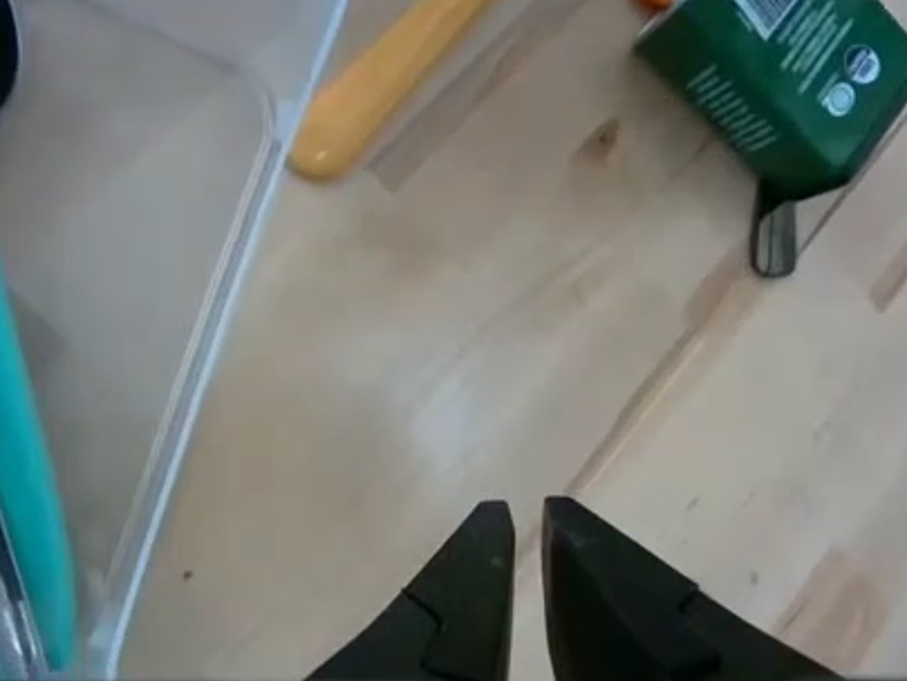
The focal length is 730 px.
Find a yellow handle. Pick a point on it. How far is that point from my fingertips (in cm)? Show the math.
Where the fingertips would meet: pixel (528, 528), depth ≈ 11.0 cm
Yellow handle: pixel (352, 106), depth ≈ 21.2 cm
Forward = object depth − fingertip depth = 21.2 − 11.0 = 10.2 cm
Right of the fingertips ≈ -4.2 cm
Down from the fingertips ≈ -10.6 cm
Total distance = √(forward² + right² + down²) = √(10.2² + (-4.2)² + (-10.6)²) = 15.3 cm
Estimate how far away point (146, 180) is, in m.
0.201
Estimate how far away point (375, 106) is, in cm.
21.5
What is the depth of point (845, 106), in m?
0.234
